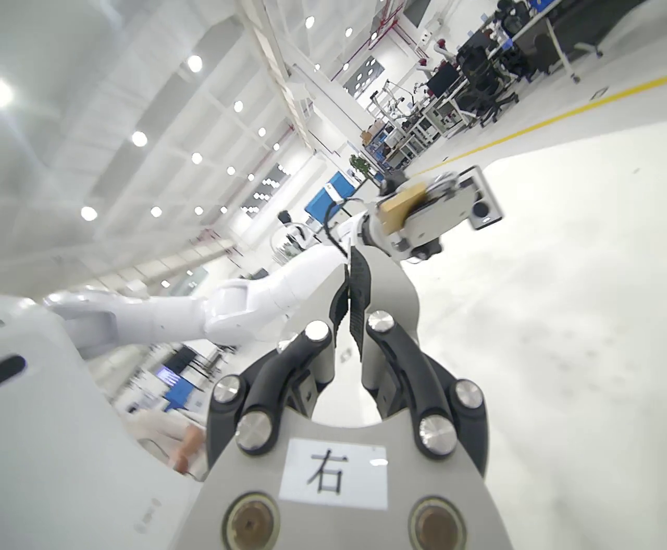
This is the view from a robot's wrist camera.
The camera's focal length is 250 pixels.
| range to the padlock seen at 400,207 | 0.27m. |
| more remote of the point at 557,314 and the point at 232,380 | The point at 557,314. |
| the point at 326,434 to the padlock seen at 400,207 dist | 0.24m. |
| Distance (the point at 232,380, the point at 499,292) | 0.36m. |
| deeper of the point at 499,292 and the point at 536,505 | The point at 499,292. |
